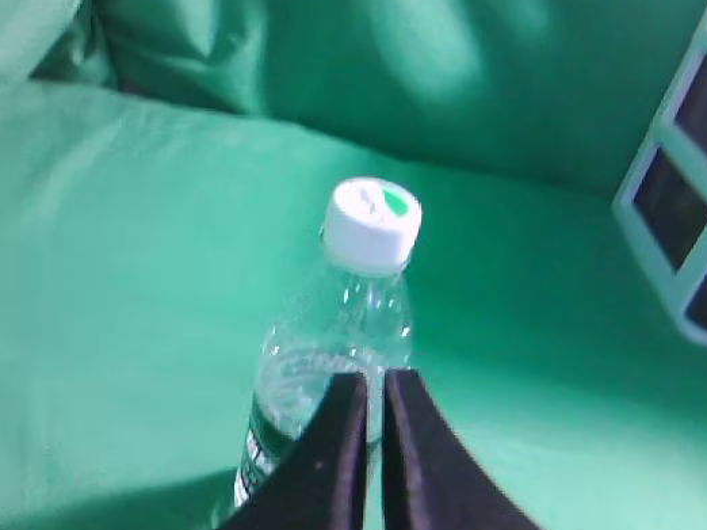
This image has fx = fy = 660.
white cap pixel: (373, 225)
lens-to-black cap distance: not in frame
